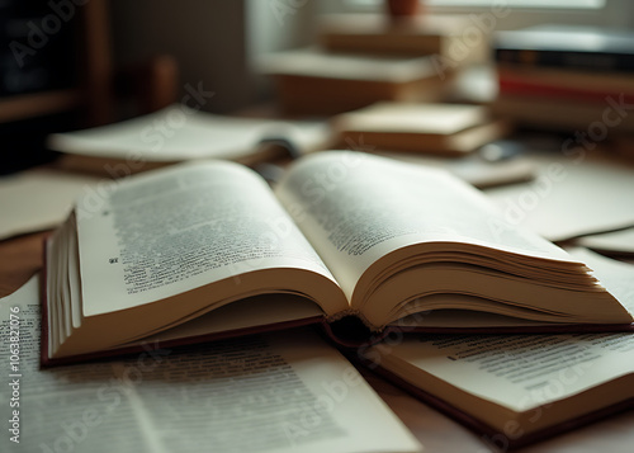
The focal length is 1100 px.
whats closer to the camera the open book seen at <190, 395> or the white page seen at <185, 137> The open book.
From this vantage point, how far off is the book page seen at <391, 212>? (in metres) 0.600 metres.
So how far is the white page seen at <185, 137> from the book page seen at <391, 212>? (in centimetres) 32.4 centimetres.
